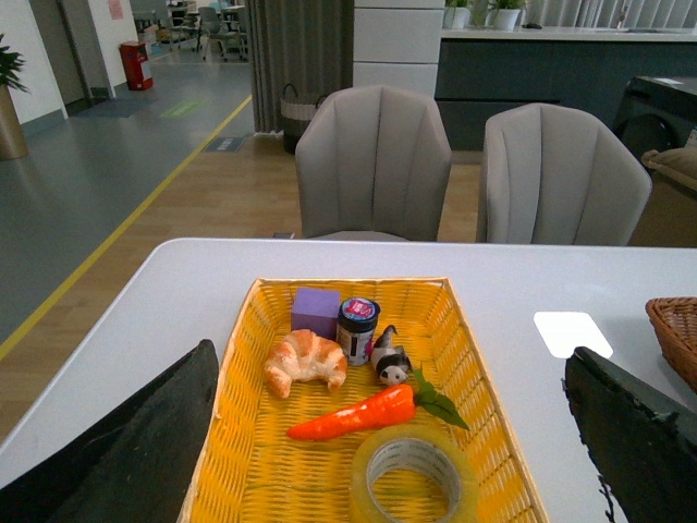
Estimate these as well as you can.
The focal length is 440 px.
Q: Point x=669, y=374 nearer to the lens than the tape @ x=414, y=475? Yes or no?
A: No
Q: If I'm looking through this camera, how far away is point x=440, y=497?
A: Around 40.8 cm
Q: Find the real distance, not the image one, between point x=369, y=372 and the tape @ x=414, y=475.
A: Around 14.0 cm
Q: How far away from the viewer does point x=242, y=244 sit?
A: Around 84.7 cm
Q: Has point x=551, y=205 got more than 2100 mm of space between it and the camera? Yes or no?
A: No
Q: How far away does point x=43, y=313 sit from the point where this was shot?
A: Around 175.3 cm
